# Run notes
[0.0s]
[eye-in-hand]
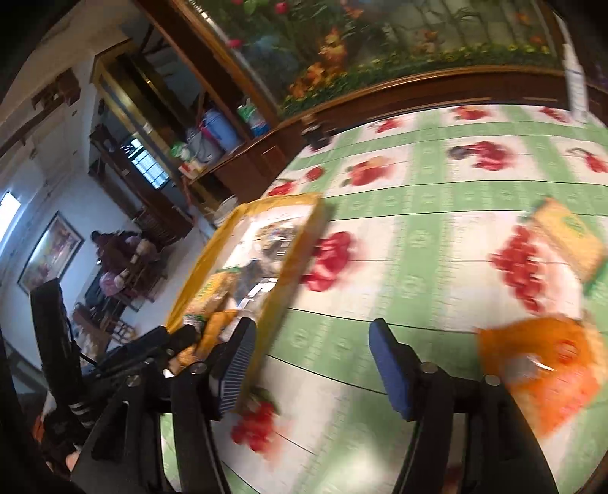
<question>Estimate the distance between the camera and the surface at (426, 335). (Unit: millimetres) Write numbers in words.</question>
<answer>one hundred sixty-five millimetres</answer>
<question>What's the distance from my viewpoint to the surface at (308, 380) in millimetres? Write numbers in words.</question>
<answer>one hundred ninety-three millimetres</answer>
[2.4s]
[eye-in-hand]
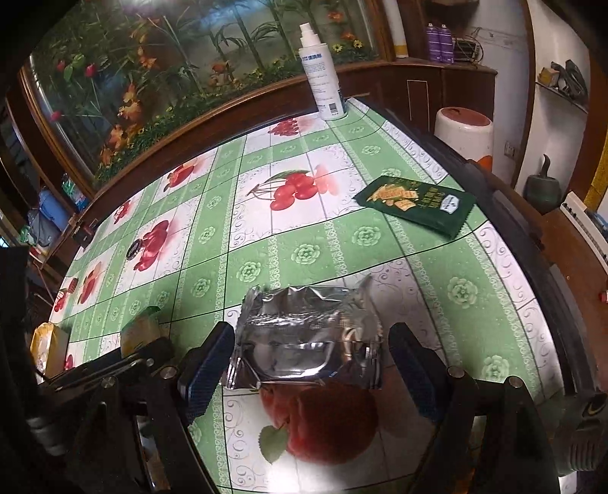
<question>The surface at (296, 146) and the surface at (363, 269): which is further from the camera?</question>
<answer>the surface at (296, 146)</answer>
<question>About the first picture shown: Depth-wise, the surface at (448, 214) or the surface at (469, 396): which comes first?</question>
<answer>the surface at (469, 396)</answer>
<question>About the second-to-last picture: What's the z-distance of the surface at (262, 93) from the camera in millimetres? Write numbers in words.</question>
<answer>one thousand one hundred fifty-eight millimetres</answer>
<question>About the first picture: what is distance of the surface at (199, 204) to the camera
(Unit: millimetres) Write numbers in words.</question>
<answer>two thousand one hundred seventy-six millimetres</answer>
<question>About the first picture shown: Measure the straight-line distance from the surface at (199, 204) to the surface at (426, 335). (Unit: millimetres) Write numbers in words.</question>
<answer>two thousand four hundred fifty-two millimetres</answer>
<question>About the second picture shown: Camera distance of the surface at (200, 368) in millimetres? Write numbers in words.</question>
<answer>seventy-five millimetres</answer>
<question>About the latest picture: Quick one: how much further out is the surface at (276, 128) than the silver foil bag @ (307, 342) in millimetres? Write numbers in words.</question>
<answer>two hundred fifty-two millimetres</answer>
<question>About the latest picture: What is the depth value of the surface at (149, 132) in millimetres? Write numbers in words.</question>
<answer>eight hundred forty-nine millimetres</answer>
